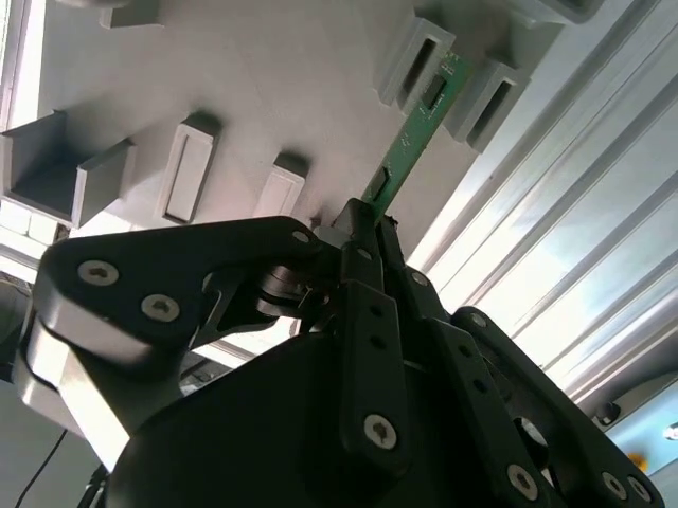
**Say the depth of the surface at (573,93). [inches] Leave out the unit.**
7.7

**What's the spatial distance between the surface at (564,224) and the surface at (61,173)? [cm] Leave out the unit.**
26.8

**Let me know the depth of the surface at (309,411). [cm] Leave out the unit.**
7.2

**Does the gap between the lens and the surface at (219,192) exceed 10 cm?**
yep

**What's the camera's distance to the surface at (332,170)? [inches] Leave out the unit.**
8.4

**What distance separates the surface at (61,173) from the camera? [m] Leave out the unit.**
0.210

